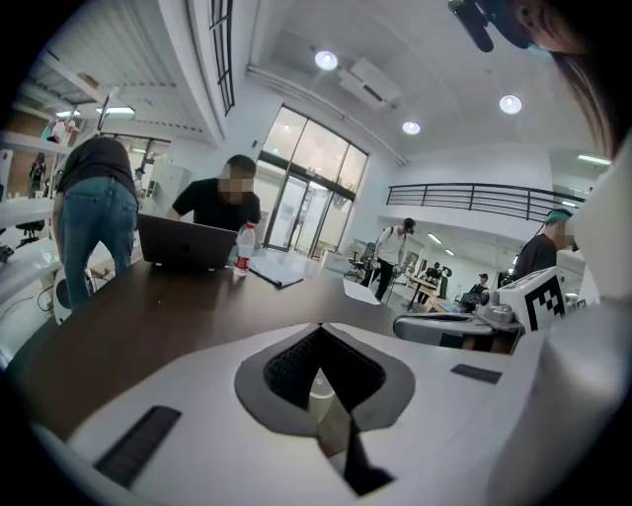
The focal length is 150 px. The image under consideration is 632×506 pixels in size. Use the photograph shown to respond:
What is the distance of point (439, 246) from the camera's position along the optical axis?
4074 millimetres

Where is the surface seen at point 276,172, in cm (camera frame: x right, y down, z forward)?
(-112.0, -208.9, 367.7)

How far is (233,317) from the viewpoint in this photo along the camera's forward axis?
1.130ft

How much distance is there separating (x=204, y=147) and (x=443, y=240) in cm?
702.6

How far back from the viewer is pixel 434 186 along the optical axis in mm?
3501

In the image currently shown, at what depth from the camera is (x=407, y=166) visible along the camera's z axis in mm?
4400

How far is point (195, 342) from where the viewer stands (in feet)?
0.733

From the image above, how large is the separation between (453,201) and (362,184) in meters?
2.703

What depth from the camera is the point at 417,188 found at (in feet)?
13.020

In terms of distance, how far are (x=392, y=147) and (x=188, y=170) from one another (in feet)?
19.174

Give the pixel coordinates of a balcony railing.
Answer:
(475, 199)

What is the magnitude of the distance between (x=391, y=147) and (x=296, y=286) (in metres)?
5.541

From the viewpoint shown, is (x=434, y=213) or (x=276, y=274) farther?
(x=434, y=213)

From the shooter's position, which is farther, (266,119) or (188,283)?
(266,119)

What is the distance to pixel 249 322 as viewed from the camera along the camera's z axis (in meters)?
0.352

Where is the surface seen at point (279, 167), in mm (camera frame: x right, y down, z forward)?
(-1020, -2237, 3681)

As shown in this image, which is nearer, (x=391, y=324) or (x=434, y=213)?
(x=391, y=324)

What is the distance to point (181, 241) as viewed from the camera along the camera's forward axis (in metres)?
0.348

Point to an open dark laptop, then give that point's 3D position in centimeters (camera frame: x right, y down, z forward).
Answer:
[187, 244], at (-39.3, -1.6, 36.6)
